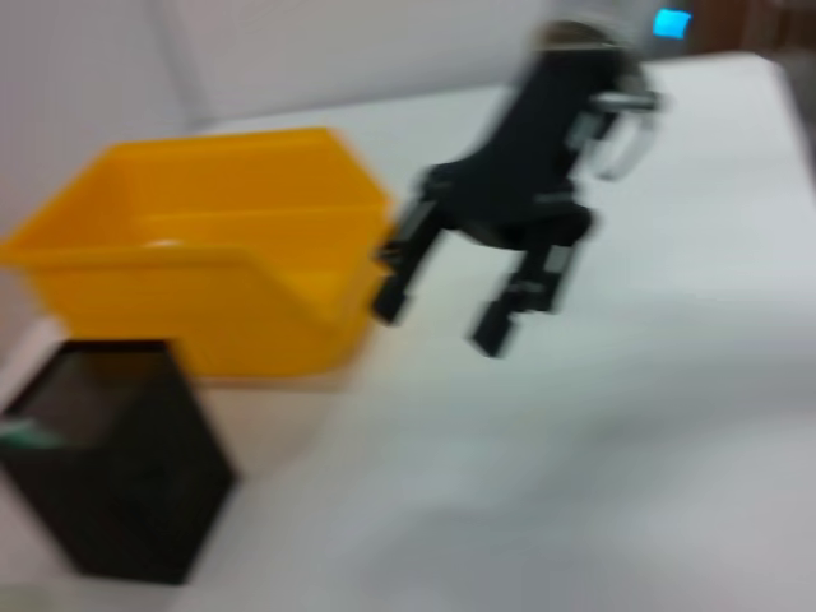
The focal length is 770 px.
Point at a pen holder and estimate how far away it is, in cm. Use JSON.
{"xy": [116, 473], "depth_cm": 36.0}
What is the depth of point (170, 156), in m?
0.58
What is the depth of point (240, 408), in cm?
51.0
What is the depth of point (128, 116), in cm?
80.0
